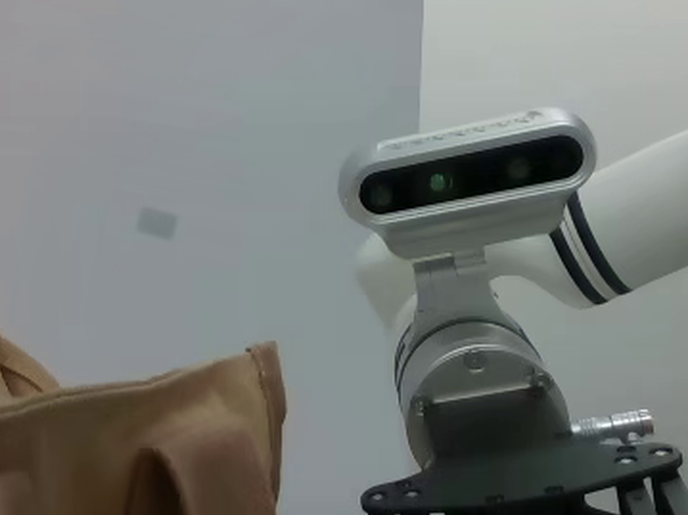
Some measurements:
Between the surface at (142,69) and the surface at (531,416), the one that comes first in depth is the surface at (531,416).
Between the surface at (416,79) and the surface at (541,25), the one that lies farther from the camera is the surface at (541,25).
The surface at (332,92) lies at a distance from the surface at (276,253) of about 13.8 centimeters.
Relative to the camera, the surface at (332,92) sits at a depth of 95.0 centimeters.
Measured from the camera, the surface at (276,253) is 96.0 centimeters away.
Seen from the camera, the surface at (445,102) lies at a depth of 181.6 centimeters.
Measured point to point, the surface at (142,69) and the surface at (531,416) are 58.2 centimeters apart.
